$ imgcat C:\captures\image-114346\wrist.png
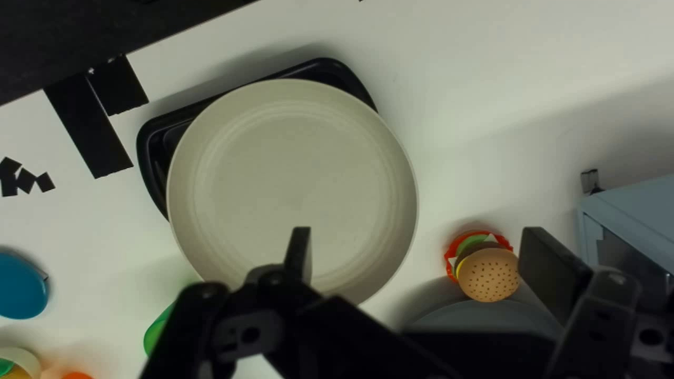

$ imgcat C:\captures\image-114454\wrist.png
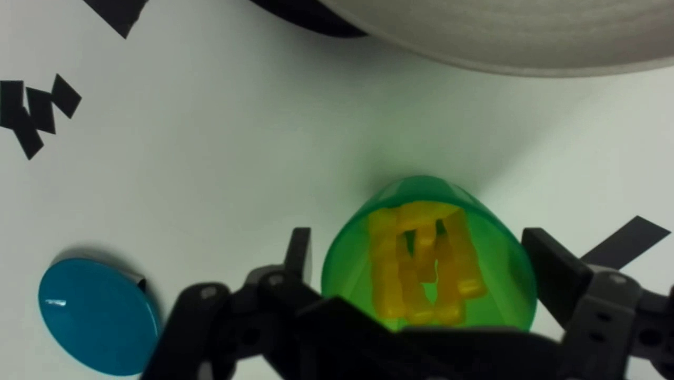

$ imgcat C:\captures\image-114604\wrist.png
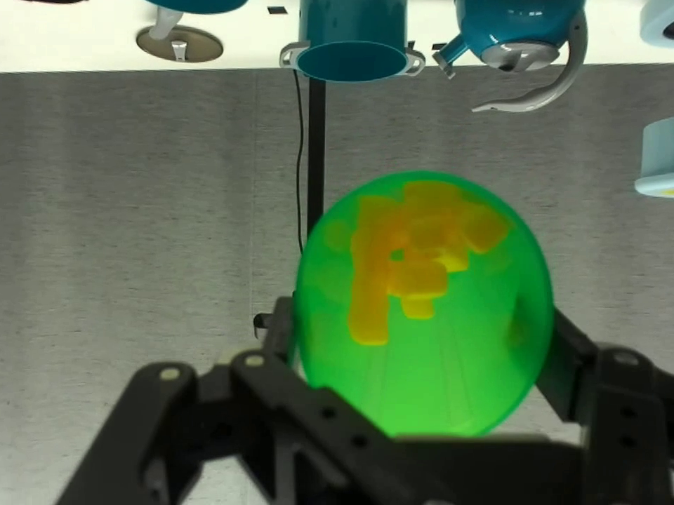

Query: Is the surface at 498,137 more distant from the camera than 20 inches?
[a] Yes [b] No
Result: a
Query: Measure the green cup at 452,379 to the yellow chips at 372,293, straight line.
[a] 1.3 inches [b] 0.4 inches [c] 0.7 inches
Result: a
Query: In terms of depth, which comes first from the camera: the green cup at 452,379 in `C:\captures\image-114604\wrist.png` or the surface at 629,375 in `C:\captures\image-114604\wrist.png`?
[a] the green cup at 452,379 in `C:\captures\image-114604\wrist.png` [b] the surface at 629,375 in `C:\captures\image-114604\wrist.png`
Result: b
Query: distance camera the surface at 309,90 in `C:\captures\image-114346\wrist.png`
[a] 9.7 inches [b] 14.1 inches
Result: b
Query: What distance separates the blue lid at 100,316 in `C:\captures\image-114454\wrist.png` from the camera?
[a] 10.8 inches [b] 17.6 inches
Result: a
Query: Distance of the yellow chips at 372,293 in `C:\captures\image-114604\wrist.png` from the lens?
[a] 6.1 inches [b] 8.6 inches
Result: a
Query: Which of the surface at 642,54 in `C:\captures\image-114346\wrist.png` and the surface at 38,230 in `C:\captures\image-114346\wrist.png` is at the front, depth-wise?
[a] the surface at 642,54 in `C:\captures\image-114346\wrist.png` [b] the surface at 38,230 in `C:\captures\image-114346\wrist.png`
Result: a
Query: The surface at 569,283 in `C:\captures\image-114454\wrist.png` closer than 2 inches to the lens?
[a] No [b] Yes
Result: a
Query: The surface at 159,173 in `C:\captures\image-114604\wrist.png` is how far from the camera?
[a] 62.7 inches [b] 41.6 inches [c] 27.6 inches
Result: b
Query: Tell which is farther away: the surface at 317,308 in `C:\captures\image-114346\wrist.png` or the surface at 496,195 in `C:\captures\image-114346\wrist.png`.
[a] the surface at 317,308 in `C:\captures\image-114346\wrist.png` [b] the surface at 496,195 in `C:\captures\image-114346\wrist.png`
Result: b
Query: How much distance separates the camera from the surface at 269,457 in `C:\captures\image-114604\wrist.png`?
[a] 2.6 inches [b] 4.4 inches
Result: b
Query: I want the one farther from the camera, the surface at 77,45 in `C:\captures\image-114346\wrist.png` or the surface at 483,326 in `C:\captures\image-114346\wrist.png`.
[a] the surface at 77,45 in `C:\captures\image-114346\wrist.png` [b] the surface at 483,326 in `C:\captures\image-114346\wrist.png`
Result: b
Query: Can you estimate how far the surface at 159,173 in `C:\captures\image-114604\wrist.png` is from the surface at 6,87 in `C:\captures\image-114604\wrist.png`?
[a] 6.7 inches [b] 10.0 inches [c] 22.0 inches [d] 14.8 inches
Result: d
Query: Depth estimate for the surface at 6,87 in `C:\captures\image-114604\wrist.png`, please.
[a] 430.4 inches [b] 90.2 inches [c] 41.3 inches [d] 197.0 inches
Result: c
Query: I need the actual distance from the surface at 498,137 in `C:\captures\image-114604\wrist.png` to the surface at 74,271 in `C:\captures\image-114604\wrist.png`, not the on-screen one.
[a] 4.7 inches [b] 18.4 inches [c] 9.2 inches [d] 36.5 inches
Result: d
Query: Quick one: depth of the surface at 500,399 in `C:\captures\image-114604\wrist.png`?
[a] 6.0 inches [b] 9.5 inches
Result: a
